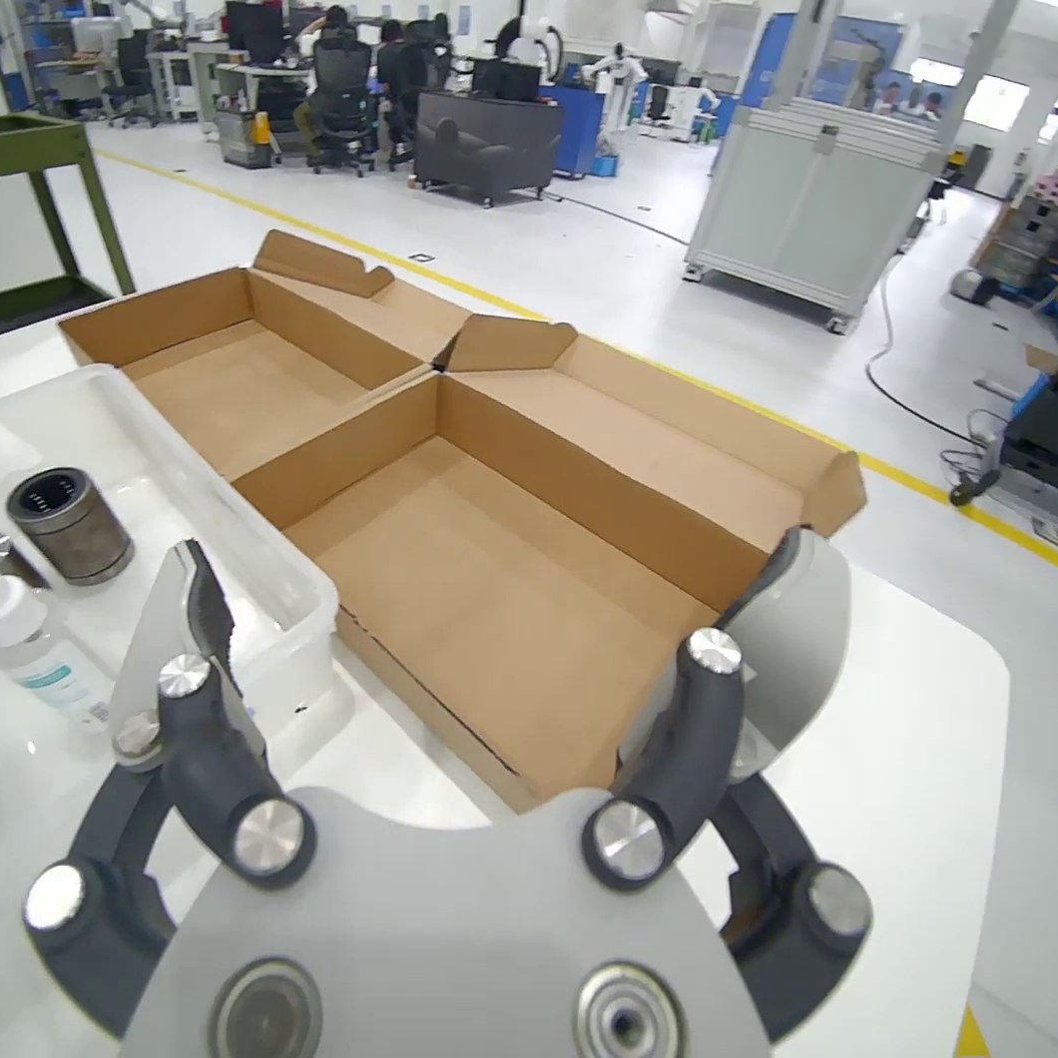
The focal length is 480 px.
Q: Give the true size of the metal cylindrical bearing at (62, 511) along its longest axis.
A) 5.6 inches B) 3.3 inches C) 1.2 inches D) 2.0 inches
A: B
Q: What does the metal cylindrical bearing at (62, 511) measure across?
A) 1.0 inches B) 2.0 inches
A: B
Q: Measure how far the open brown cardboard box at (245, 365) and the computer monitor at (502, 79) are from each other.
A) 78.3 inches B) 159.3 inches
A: B
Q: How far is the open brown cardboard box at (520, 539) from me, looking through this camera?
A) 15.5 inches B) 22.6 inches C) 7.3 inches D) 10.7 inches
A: A
